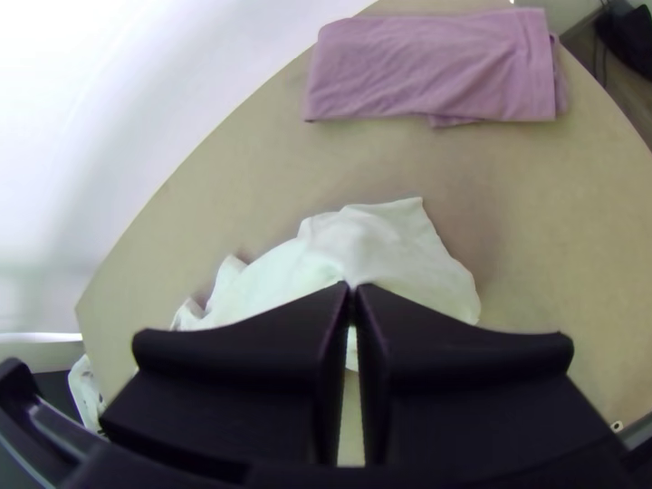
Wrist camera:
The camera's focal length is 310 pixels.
What's the difference between how far the spot at pixel (x=295, y=234) is and how far the spot at pixel (x=513, y=91) is from the camera (m)?
roughly 0.130 meters
Is the spot at pixel (x=281, y=385) at less than 0.07 meters from the camera?
yes
How far into the scene is the spot at pixel (x=212, y=246), counting from the camera (m)?
roughly 0.437 meters
